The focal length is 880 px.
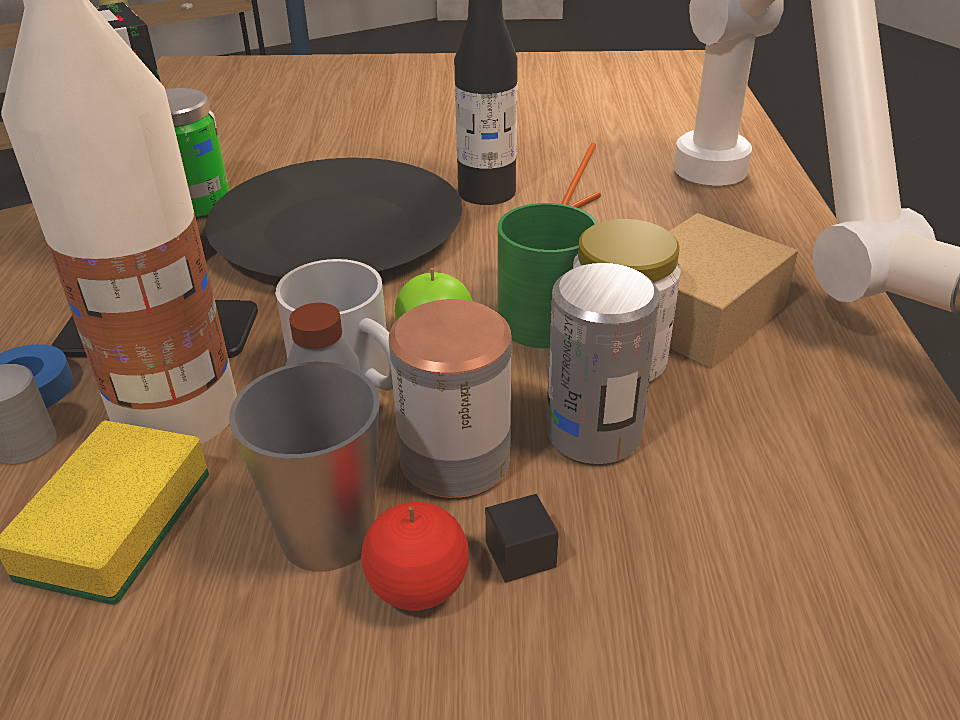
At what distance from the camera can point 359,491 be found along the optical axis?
0.491 m

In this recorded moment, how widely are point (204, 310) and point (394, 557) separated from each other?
21.9cm

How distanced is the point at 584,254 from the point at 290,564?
0.924ft

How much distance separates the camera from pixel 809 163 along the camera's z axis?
252.0 cm

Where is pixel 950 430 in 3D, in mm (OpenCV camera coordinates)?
(328, 49, 614)

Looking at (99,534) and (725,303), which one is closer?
(99,534)

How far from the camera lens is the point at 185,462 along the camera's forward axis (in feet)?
1.819

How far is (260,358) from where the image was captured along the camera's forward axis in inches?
27.17

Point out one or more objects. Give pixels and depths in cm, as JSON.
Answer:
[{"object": "cup", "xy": [319, 484], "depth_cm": 46.6}, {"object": "box", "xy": [725, 287], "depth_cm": 66.1}]

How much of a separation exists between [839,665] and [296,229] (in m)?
0.602

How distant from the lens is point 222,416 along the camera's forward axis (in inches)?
24.36

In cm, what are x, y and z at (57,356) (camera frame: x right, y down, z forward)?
(-31.9, -0.3, 66.4)

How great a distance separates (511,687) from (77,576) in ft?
0.822

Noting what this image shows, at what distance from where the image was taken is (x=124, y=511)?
51.6 cm

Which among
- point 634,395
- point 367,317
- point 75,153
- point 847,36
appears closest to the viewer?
point 75,153

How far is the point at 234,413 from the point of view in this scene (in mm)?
478

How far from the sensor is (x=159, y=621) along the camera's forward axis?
496 mm

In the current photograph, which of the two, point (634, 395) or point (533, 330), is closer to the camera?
point (634, 395)
